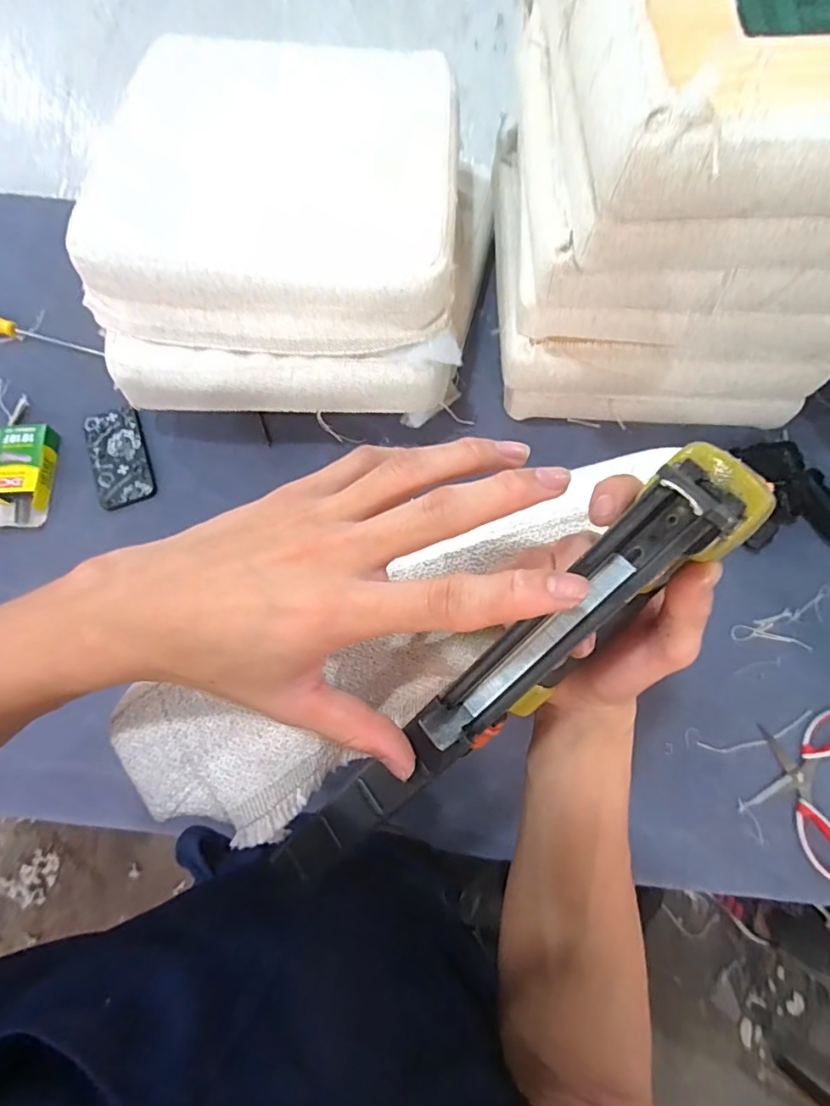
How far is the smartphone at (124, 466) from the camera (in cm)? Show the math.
Edges: (108, 411), (131, 505)
Real size across the view ≈ 14.5 cm
Apparent size = √((131 - 108)² + (505 - 411)²) = 97 px
Focal length ≈ 540 px
Depth = focal length · real size / apparent size = 540 · 14.5 / 97 = 80.7 cm
